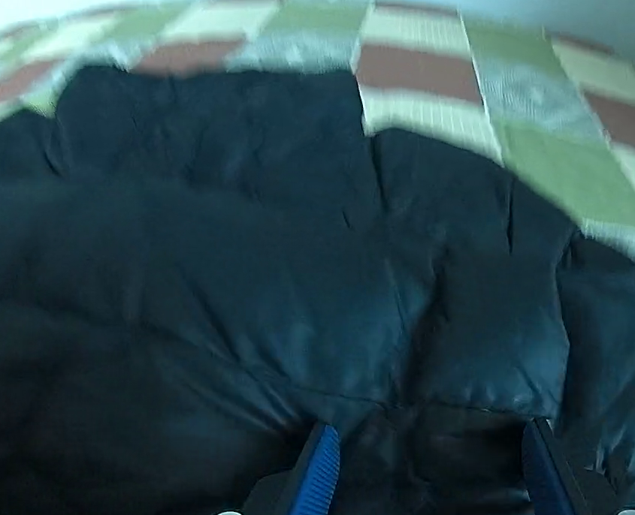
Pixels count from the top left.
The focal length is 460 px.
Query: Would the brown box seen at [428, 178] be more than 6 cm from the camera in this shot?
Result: can't see any brown box
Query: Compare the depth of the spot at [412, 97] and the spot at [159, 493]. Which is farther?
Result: spot at [412, 97]
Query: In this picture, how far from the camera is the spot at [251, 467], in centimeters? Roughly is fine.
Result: 11
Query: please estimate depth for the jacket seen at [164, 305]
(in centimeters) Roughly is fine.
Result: 15
